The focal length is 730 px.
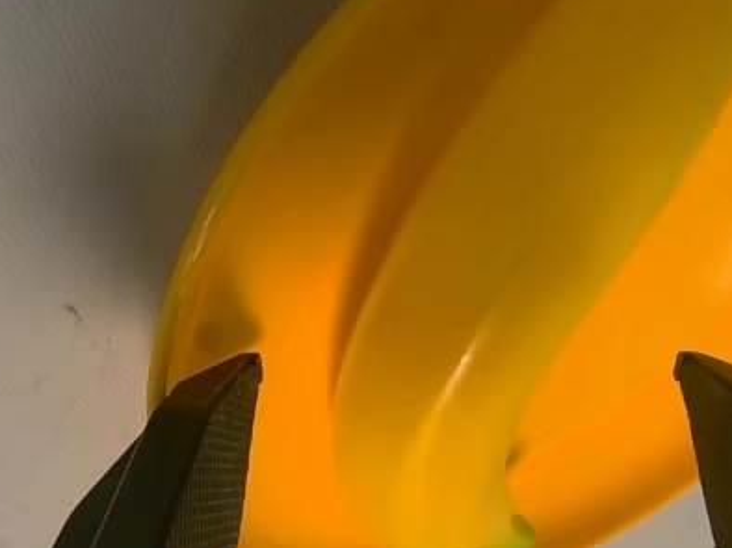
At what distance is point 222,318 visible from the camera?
0.129 metres

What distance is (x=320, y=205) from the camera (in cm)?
12.6

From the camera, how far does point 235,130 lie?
0.382 feet

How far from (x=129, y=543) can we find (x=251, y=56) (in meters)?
0.069

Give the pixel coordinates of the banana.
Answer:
(511, 298)

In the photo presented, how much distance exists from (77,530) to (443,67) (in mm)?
84

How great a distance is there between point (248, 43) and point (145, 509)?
65 millimetres

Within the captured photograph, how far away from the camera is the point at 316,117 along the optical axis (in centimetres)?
11.6

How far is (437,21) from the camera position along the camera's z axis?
0.375ft

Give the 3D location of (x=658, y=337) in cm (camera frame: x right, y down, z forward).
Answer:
(8.5, 1.8, 20.6)

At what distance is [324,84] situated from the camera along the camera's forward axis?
0.373 ft

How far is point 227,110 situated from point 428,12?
0.110ft

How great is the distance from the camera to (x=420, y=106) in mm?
121

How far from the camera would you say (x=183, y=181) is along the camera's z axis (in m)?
0.116

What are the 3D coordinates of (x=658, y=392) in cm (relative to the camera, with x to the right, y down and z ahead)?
(9.1, 3.7, 22.0)
